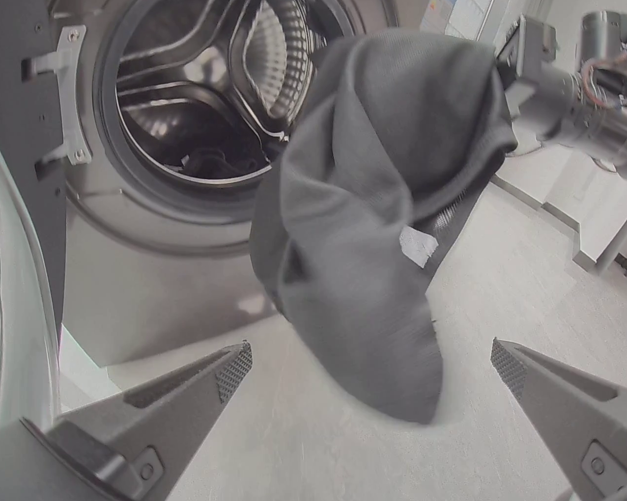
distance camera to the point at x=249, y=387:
18.3 inches
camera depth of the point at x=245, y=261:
16.6 inches
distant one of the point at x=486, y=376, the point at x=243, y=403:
the point at x=486, y=376
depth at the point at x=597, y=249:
40.0 inches
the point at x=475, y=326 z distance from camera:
26.0 inches
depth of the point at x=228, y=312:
19.0 inches
